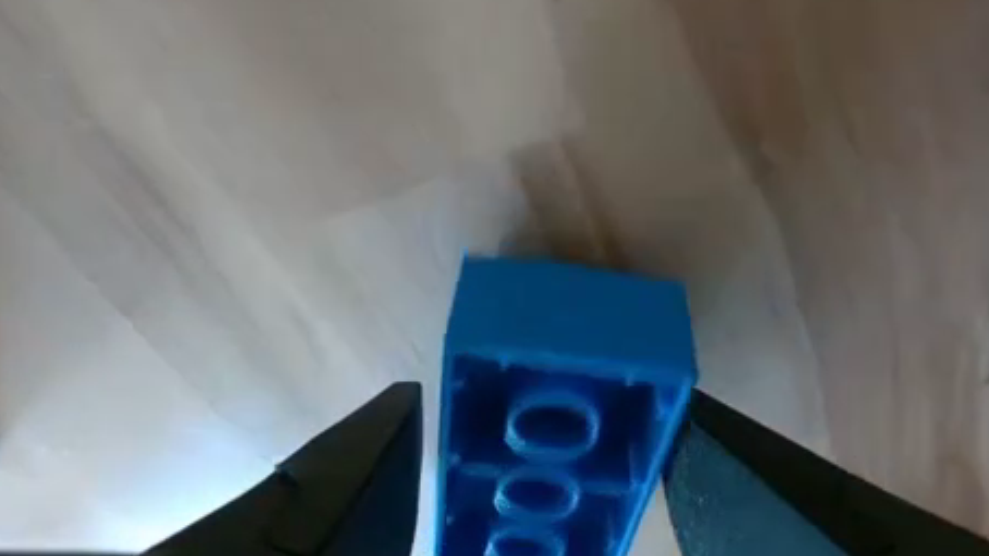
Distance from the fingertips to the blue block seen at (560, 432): 0.5 inches.
